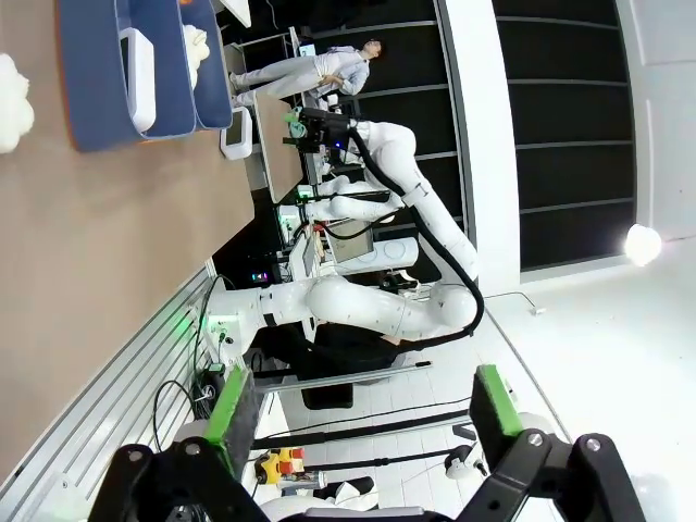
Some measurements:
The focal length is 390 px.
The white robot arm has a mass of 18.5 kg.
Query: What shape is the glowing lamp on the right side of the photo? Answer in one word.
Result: Round
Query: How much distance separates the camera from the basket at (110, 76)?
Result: Around 0.33 metres.
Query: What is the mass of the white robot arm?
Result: 18.5 kg
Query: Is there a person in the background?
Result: Yes, a person is standing in the background.
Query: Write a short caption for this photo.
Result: White robot arm beside a lab table
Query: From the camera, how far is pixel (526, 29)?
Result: That's 3.36 metres.
